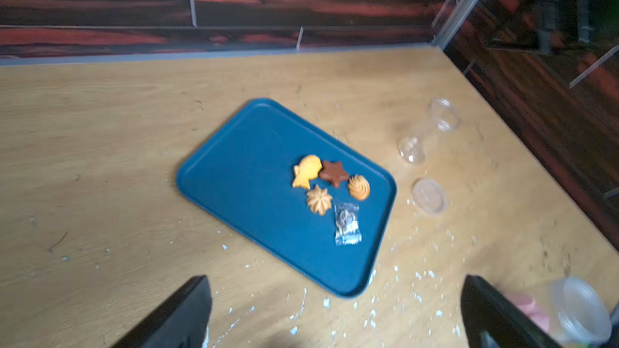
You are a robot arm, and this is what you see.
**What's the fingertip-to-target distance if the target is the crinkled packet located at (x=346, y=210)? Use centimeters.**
32.1 centimeters

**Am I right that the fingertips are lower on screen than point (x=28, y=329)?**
no

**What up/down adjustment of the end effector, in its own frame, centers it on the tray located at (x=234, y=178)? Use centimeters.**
down: 14.0 centimeters

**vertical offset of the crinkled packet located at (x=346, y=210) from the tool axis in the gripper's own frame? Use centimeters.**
down: 18.8 centimeters

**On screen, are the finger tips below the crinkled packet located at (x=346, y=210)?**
yes

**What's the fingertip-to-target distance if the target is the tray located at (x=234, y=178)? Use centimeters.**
33.8 centimeters

